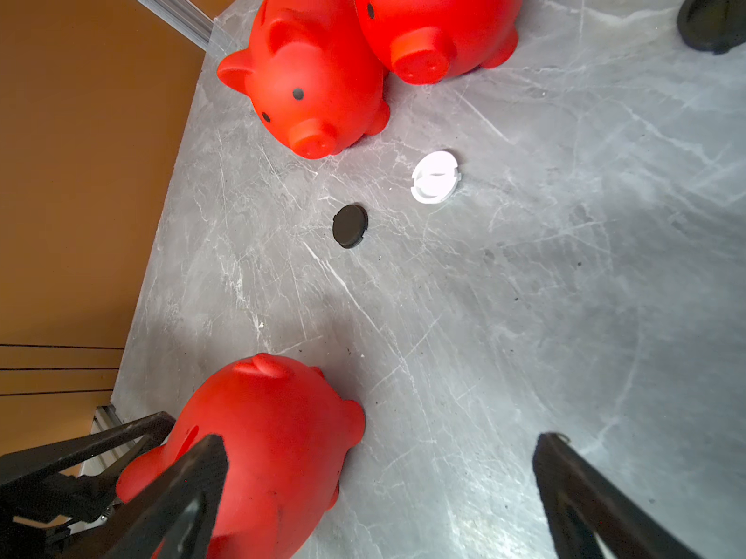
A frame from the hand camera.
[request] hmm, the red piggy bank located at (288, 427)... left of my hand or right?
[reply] Left
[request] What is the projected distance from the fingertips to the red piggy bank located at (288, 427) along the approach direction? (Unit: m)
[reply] Approximately 0.053 m
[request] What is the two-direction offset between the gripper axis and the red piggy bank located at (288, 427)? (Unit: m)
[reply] 0.050 m to the left, 0.057 m down
